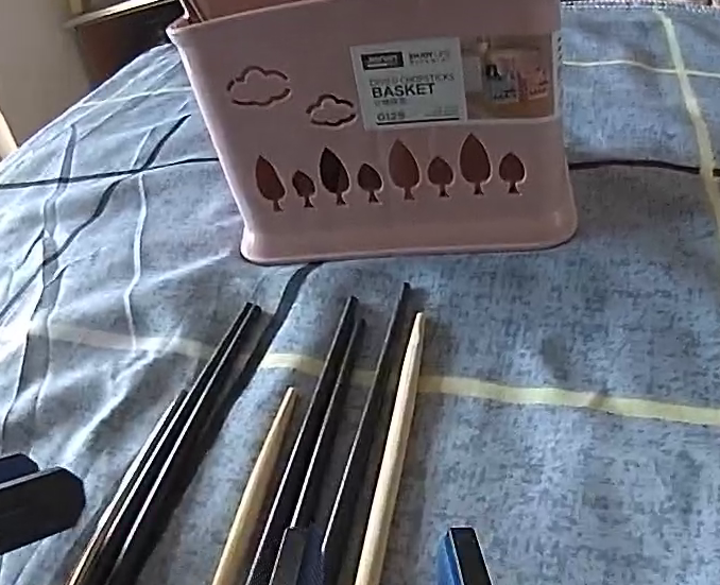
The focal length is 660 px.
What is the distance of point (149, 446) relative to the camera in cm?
21.0

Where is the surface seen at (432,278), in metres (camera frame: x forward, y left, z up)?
(0.248, -0.028, 0.005)

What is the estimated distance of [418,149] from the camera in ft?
0.81

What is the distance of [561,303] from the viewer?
0.736 feet

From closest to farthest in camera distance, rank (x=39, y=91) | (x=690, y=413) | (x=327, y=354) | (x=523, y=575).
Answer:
(x=523, y=575) → (x=690, y=413) → (x=327, y=354) → (x=39, y=91)

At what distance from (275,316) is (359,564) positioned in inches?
4.54

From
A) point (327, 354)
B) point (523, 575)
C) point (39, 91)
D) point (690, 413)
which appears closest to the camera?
point (523, 575)

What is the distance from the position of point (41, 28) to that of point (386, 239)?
149.0cm

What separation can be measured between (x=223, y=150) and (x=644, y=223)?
174 millimetres

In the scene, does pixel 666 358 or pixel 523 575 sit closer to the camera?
pixel 523 575

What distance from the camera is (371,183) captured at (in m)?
0.26

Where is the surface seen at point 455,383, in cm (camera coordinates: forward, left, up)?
(20.5, -3.0, -2.9)

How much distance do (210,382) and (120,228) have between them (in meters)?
0.15

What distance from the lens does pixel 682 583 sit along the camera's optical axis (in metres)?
0.14

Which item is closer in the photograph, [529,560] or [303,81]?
[529,560]

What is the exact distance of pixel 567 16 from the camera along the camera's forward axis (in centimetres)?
49.4

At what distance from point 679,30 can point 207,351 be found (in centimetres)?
43.2

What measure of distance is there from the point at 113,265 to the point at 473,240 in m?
0.17

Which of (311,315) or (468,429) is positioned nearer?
(468,429)

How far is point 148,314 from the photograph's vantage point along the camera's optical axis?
26.5cm

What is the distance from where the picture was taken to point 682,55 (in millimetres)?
403

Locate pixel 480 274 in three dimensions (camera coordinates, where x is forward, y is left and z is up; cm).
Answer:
(24.3, -4.5, 0.7)

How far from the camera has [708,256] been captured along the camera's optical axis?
0.23 m
